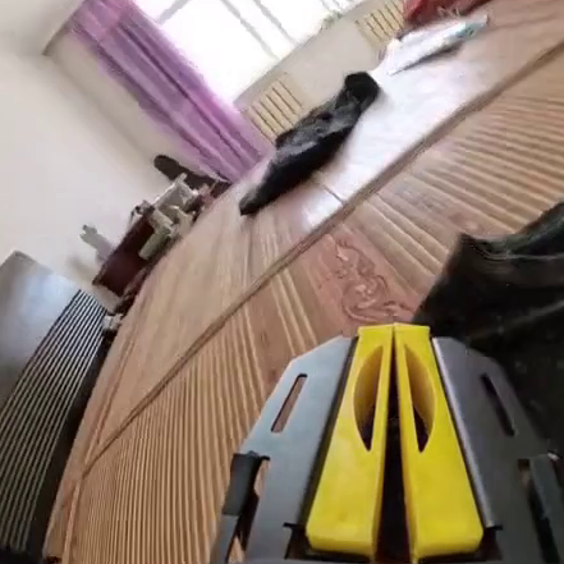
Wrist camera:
The real-world distance between point column 164, row 76 and point column 233, row 219 is approximately 3.85 m.
In this image, the depth of point column 477, row 67 is roughly 0.55 m.
Along the camera's viewing axis, point column 188, row 59 is 3.96 m out.
Ranking point column 148, row 251 and point column 233, row 219 by depth, the farther comes out as point column 148, row 251.
A string stretched from point column 148, row 251 to point column 134, row 87 would measure 3.00 m.
Looking through the camera, point column 136, row 58 is about 3.81 m away.
Point column 164, row 76 appears at a camera distance of 3.95 m.
